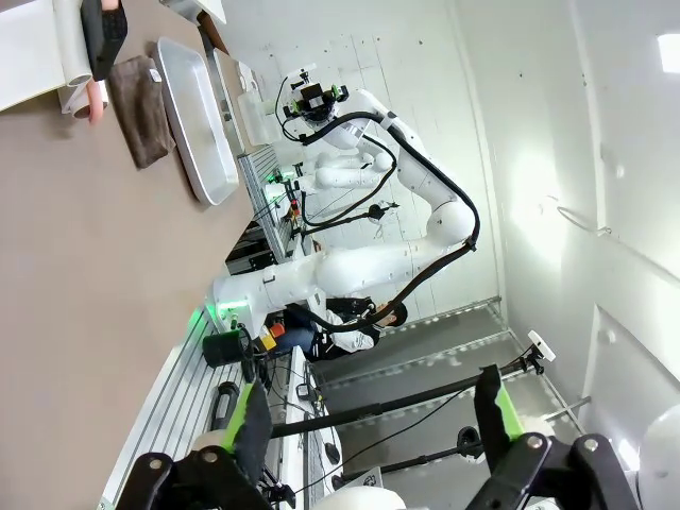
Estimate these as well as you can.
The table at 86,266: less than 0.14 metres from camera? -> Nope
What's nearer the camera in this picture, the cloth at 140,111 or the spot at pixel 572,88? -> the cloth at 140,111
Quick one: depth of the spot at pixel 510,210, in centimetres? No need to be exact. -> Maybe 326 centimetres.
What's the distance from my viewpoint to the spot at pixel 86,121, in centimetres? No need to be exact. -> Its depth is about 38 centimetres.
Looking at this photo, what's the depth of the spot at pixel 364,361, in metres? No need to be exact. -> About 3.85 metres from the camera.
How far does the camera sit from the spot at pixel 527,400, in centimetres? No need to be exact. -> 285 centimetres from the camera.
